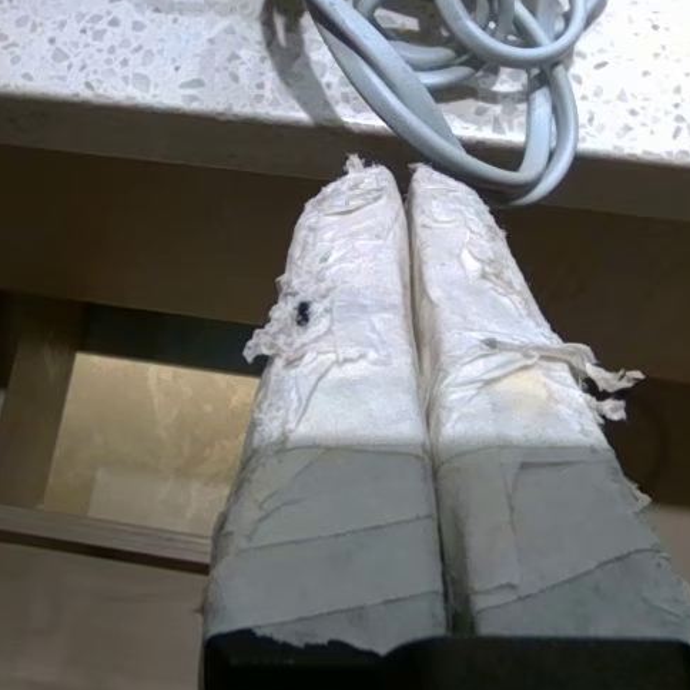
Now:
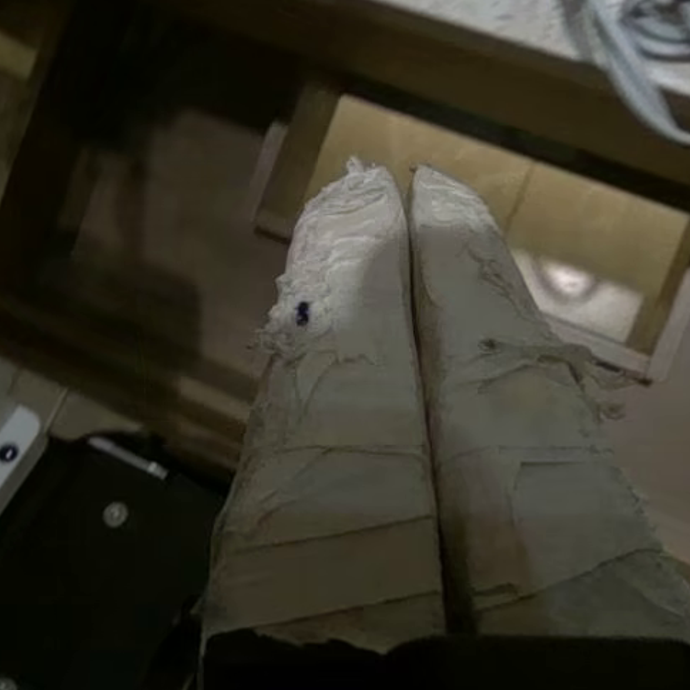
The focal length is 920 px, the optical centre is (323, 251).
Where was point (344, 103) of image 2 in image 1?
[81, 362]
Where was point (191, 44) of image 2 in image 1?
out of view
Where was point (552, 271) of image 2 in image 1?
hidden
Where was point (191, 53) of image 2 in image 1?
out of view
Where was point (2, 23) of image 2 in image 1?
out of view
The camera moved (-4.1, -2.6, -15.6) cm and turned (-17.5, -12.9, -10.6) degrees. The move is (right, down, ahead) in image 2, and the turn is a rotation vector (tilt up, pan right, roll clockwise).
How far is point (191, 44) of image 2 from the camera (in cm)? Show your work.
Same point in image 1: out of view, so can't triangulate
Depth: about 99.9 cm
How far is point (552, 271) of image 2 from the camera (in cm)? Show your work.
Same point in image 1: hidden, so can't triangulate
Depth: about 92.5 cm
